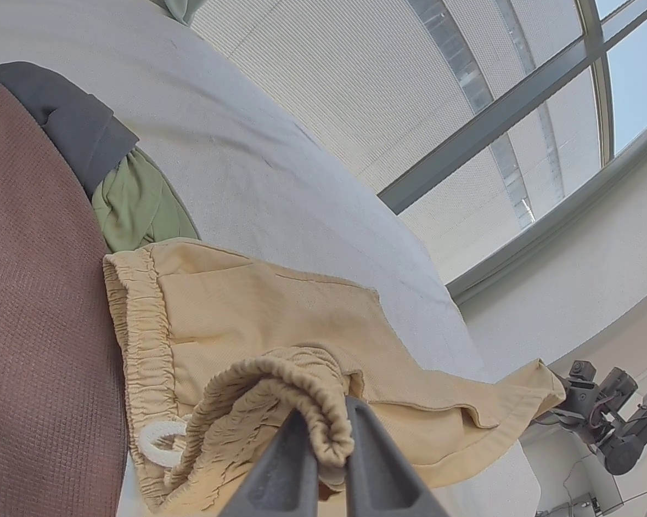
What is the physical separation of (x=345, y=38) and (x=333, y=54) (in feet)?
0.256

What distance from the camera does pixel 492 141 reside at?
1245mm

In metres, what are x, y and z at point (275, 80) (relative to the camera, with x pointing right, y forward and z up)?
(-0.192, 1.008, 0.710)

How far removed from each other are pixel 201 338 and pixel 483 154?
64.69 inches

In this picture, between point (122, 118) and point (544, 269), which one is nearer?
point (122, 118)

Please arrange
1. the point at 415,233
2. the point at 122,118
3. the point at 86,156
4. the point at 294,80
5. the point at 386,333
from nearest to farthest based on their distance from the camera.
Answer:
the point at 86,156 → the point at 122,118 → the point at 386,333 → the point at 294,80 → the point at 415,233

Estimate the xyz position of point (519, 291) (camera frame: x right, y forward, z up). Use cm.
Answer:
(141.0, 177.7, -24.1)

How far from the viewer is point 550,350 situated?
1.522 m

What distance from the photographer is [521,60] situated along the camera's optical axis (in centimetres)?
105.1

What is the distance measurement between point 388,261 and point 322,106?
765 mm

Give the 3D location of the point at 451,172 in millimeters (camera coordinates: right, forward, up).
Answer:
(672, 1369, 448)

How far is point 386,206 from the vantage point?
1397mm

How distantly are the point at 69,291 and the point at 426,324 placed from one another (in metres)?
0.751

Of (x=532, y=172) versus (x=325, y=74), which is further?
(x=532, y=172)

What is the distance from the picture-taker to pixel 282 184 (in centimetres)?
53.4

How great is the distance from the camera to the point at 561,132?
4.334 ft

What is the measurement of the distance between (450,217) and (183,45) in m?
1.615

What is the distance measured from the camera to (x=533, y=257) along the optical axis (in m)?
1.770

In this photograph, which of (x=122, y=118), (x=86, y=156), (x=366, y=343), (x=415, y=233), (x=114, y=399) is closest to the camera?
(x=114, y=399)

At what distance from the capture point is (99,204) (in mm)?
174

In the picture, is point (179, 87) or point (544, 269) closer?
point (179, 87)

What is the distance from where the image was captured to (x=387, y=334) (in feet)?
1.576

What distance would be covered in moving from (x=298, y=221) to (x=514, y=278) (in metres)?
1.973
